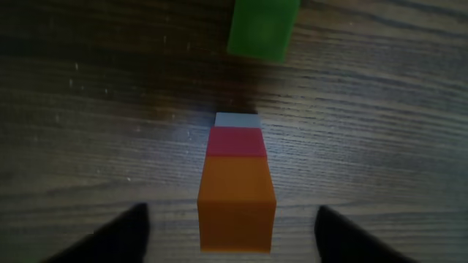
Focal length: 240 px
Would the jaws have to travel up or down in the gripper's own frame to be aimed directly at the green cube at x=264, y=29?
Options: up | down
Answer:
up
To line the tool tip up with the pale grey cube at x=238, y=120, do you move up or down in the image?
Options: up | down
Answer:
up
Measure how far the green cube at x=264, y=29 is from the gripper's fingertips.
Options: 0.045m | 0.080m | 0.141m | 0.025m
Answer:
0.080m
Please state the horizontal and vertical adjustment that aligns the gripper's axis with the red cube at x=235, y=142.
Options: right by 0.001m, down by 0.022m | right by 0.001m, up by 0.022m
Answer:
right by 0.001m, up by 0.022m
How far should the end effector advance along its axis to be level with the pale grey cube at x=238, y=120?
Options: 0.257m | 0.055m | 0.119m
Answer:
0.055m
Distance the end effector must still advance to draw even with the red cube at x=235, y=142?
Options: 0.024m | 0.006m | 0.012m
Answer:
0.024m
